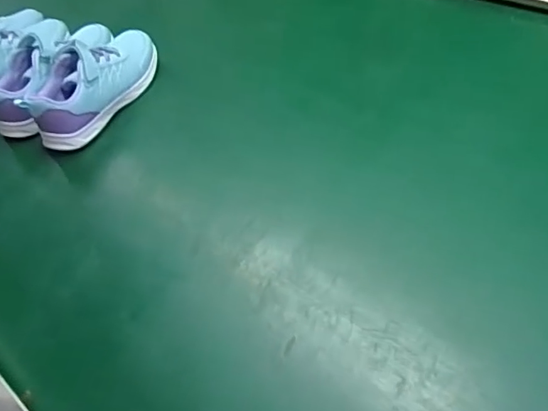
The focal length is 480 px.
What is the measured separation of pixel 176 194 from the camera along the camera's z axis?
0.57m

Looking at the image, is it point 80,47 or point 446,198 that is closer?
point 446,198

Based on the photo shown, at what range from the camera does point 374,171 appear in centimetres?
55.3

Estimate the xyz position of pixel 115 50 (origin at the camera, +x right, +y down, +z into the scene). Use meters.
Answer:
(-0.223, -0.218, 0.684)

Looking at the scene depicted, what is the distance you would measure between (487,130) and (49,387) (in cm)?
54.8

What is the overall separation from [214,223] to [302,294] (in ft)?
0.45

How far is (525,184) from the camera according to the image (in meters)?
0.53

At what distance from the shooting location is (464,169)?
1.797ft

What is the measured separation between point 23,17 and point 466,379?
0.83 m

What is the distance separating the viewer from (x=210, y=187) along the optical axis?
1.872 ft

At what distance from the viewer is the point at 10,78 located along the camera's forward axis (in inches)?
26.72

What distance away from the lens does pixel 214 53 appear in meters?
0.75

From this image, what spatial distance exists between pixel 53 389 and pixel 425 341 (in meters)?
0.34

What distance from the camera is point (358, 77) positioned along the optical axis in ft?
2.24

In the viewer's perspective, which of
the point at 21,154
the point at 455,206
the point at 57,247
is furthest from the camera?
the point at 21,154

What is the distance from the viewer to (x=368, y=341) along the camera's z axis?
1.399ft

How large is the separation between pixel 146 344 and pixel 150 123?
1.050 feet

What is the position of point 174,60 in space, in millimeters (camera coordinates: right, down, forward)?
(-152, -222, 742)

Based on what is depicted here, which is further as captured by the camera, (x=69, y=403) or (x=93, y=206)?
(x=93, y=206)

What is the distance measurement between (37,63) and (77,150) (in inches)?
5.32

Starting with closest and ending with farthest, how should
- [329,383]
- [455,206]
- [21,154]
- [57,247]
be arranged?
1. [329,383]
2. [455,206]
3. [57,247]
4. [21,154]

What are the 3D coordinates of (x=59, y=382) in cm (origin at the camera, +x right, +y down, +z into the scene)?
(-19.8, 16.4, 44.7)

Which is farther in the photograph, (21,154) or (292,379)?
(21,154)
